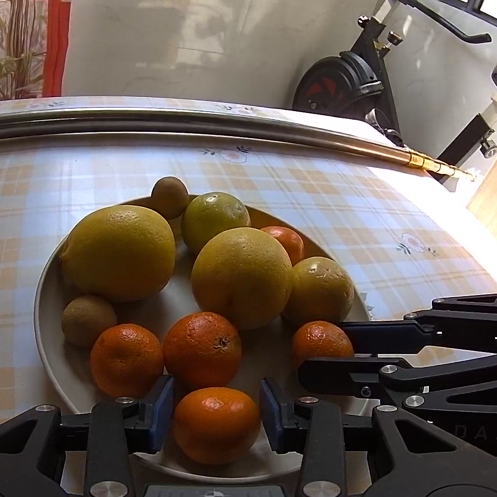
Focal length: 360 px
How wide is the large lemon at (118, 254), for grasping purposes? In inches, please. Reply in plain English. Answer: For the large lemon at (118, 254), the width is 2.5in.
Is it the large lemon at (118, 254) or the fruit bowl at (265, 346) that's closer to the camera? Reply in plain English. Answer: Of the two, the large lemon at (118, 254) and the fruit bowl at (265, 346), the one nearest the camera is the large lemon.
